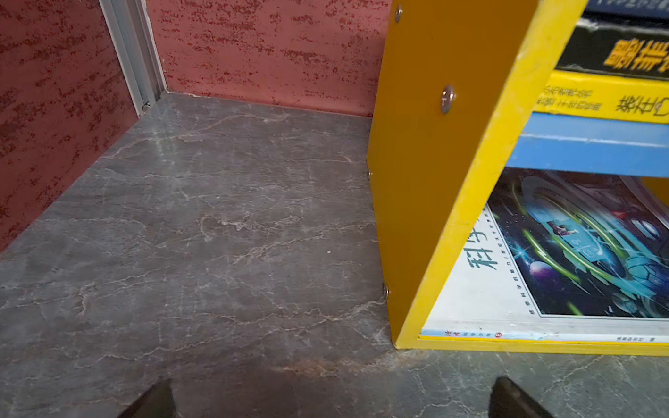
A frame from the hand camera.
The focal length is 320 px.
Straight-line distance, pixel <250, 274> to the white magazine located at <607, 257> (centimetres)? ~27.4cm
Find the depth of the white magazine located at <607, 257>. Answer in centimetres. ~24.8cm
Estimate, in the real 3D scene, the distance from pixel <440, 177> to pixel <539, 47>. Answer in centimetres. ~5.9cm
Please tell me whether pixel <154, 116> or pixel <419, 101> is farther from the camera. Pixel <154, 116>
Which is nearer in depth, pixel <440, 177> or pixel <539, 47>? Pixel <539, 47>
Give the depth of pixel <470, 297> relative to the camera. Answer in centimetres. ~21.1cm
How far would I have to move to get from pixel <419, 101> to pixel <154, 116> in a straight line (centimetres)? ~32.3cm
